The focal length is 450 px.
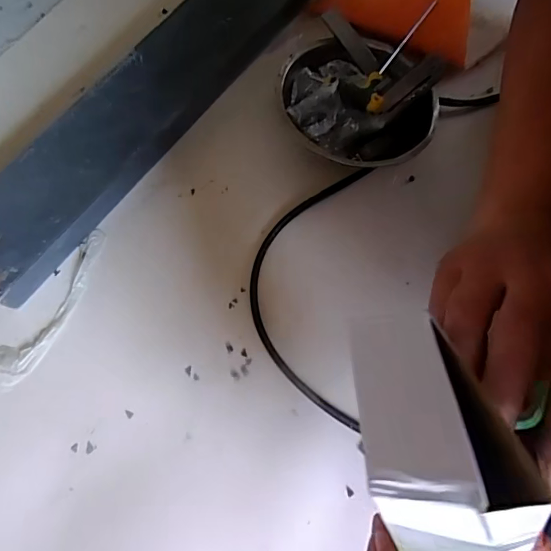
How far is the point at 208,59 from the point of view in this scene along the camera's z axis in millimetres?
535

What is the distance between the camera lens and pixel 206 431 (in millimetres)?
459

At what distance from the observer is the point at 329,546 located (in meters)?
0.448

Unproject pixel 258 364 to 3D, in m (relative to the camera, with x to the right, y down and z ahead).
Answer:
(-0.023, 0.089, 0.482)

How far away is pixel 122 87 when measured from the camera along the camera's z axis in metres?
0.478

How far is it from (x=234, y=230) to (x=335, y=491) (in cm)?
28.2

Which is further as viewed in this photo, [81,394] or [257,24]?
[257,24]

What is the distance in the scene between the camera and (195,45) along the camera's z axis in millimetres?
519

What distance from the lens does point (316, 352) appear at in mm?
500

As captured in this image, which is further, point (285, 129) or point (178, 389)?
point (285, 129)

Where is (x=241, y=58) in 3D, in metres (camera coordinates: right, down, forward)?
(-0.047, -0.284, 0.555)

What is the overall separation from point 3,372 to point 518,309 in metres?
0.447

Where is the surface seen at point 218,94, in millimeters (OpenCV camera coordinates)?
(-76, -233, 548)

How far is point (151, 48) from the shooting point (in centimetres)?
49.7

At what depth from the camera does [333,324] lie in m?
0.512

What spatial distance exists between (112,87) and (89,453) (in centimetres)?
39.3

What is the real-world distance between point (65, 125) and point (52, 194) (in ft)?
0.280

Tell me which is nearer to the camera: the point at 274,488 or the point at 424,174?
the point at 274,488

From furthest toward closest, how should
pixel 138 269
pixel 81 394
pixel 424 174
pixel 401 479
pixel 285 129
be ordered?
pixel 424 174 → pixel 285 129 → pixel 138 269 → pixel 81 394 → pixel 401 479

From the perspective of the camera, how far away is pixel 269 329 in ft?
1.637

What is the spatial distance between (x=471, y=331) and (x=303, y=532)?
11.97 inches

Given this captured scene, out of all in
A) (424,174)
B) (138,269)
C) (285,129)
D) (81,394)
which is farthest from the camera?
(424,174)

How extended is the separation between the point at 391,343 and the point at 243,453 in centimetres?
19.0
